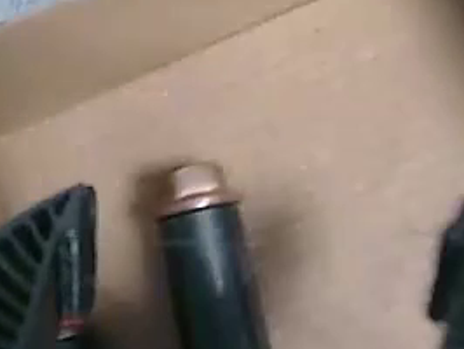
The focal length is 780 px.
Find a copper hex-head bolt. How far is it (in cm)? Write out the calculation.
Position in the image: (215, 295)
Edge pixels: (180, 333), (262, 315)
Apparent size = sqrt((262 - 180)**2 + (333 - 315)**2) = 84 px
Actual size ~ 1.7 cm
Distance from the camera = focal length * actual size / apparent size = 780 * 1.7 / 84 = 15.8 cm
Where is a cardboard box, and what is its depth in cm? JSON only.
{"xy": [456, 18], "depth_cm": 17.6}
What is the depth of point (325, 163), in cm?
17.6
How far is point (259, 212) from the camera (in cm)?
17.7
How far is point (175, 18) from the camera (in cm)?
17.0
